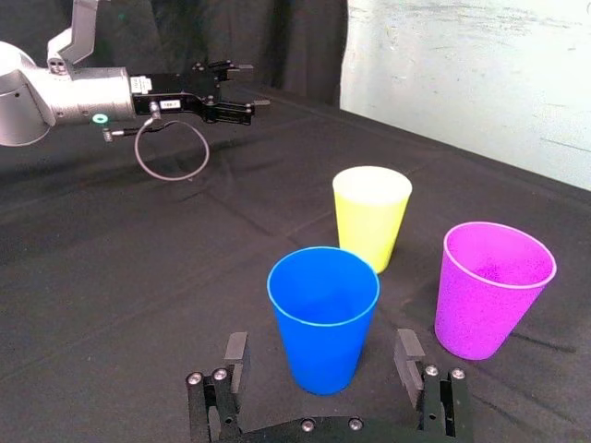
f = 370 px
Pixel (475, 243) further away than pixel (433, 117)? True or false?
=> False.
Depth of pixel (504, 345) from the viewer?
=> 26.4cm.
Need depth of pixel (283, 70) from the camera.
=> 95.5cm.
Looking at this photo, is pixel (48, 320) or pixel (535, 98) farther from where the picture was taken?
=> Pixel (535, 98).
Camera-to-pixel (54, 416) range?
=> 23.0cm.
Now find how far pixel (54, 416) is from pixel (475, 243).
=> 30.3cm.
